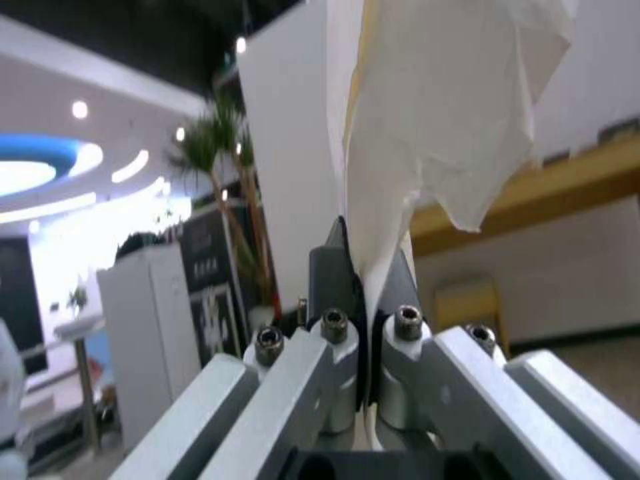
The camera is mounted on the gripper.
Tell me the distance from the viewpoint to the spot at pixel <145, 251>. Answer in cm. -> 192.7 cm from the camera.
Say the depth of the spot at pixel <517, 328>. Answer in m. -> 1.937 m or so.
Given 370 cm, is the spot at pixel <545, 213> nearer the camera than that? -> Yes
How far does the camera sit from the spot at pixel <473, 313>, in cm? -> Approximately 180.5 cm.
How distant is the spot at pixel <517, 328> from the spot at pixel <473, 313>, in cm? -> Straight line: 36.5 cm.
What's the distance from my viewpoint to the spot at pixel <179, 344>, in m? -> Estimated at 2.020 m.
